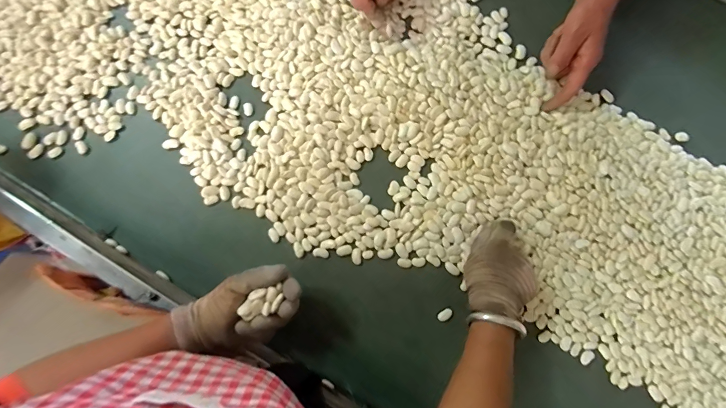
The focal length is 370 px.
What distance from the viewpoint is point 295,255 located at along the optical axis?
1.685 ft

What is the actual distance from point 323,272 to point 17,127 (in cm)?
48.1

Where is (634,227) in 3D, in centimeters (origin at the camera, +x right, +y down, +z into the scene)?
(36.8, 3.2, 50.3)

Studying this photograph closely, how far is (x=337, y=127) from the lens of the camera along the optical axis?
53.8 centimetres

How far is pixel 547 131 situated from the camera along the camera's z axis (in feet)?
1.695

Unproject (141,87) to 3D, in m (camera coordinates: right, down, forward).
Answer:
(-0.329, -0.173, 0.550)

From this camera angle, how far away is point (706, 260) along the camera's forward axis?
0.497 metres

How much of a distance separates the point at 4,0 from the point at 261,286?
59.7 centimetres

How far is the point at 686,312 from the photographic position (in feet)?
1.631

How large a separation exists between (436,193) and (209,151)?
0.329m

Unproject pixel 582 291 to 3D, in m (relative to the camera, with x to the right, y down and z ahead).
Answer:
(0.297, 0.119, 0.502)

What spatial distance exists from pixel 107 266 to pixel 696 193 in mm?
813

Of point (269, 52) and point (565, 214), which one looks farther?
point (269, 52)

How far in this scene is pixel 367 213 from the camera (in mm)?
521

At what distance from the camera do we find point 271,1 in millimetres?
557

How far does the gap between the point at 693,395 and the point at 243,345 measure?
0.590 meters

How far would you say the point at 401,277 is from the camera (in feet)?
1.689

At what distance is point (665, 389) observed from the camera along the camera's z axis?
495 mm

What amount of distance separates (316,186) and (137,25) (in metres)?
0.376

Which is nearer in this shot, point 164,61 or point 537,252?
point 537,252
